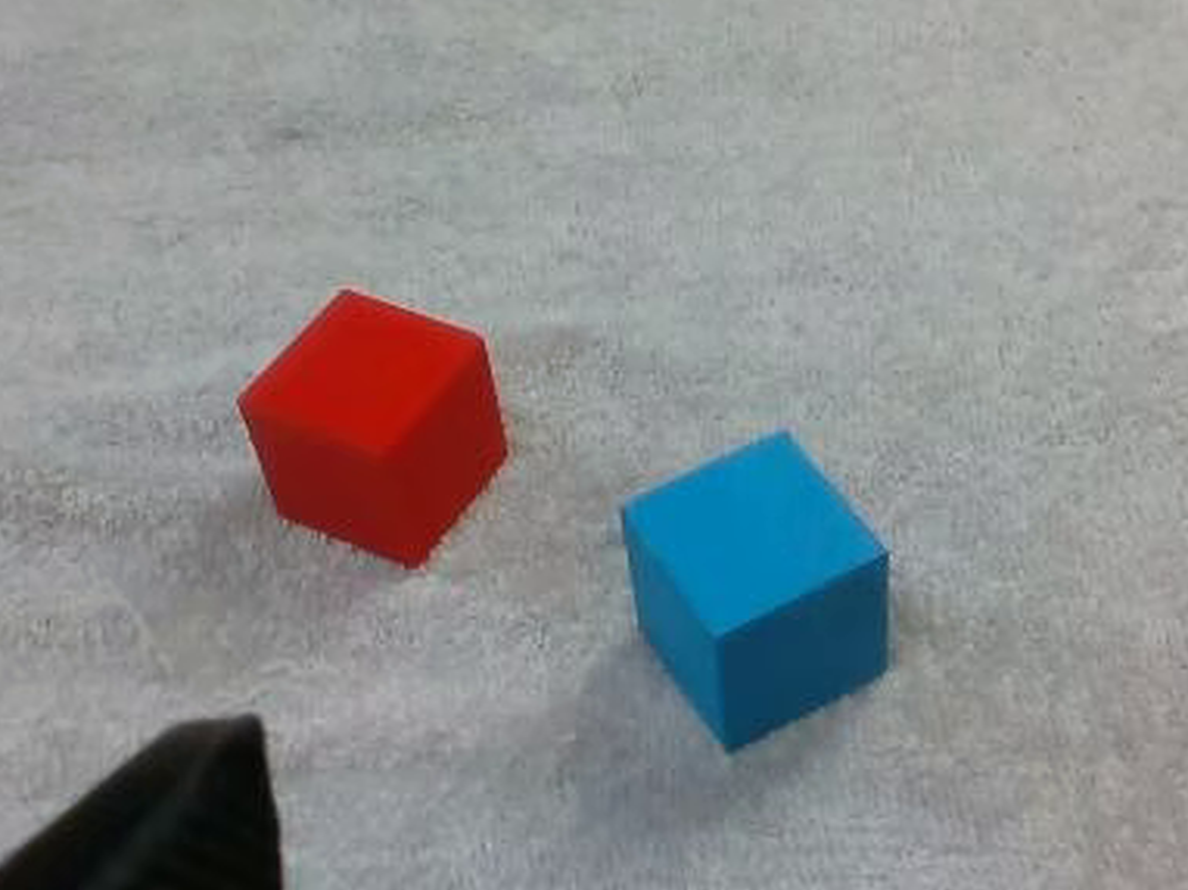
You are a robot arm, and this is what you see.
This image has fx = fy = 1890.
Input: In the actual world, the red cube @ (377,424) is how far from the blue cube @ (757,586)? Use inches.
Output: 3.7
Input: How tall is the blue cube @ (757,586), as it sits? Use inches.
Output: 1.5
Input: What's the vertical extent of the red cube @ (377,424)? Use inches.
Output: 1.3
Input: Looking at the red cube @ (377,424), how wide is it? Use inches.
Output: 2.0
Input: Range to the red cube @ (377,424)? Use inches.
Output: 15.5
